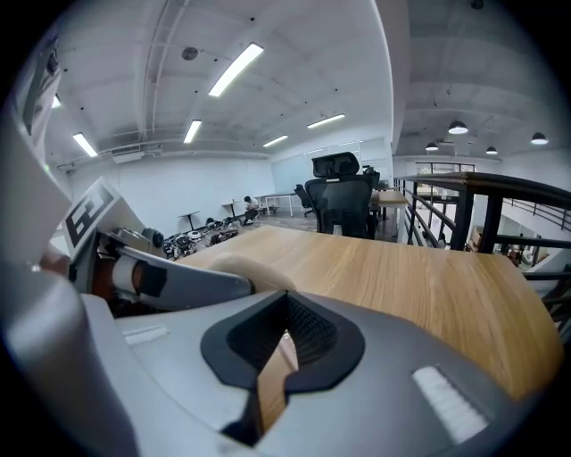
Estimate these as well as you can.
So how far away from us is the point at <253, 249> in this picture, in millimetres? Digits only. 542
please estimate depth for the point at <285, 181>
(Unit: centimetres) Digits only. 598.8
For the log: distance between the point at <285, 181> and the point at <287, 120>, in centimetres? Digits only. 255.7
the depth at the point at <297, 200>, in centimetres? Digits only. 529.7
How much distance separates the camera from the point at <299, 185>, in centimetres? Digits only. 413.1
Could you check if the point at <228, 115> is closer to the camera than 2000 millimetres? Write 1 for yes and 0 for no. 0
